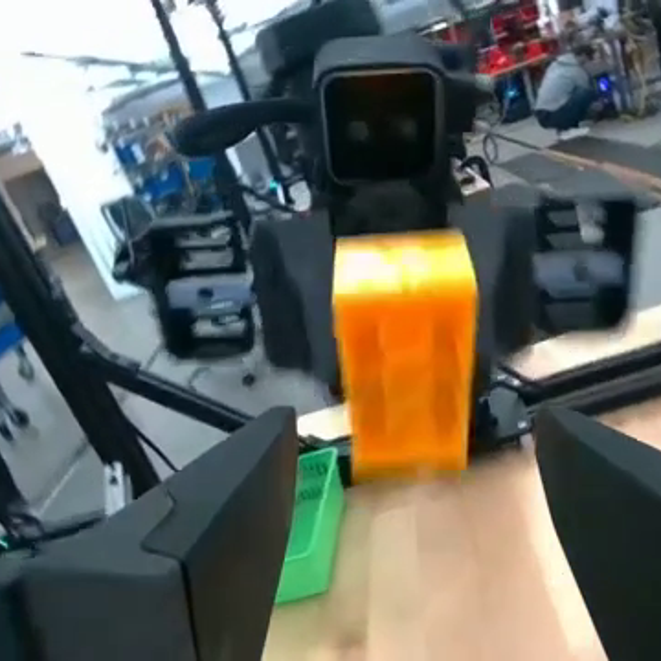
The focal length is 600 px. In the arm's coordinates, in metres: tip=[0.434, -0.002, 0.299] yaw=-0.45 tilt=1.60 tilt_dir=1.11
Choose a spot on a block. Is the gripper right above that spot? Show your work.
Block: at (406, 353)
Spot straight below the gripper: below the image
Offset right in the image ~ 0.000 m
Offset up in the image ~ 0.018 m
Image right, in the arm's axes = (cos(yaw), sin(yaw)) = (cos(-0.45), sin(-0.45)) = (0.900, -0.435)
Image up, in the arm's axes = (-sin(yaw), cos(yaw)) = (0.435, 0.900)
Move = offset right * image right + offset up * image up = 0.000 * (0.900, -0.435) + 0.018 * (0.435, 0.900) = (0.008, 0.016) m
Target = tip + move = (0.434, -0.002) + (0.008, 0.016) = (0.442, 0.014) m
Length of the move = sqrt(0.008**2 + 0.016**2) = 0.018 m
Lined up (within 0.02 m)? 0.018 < 0.02, so yes
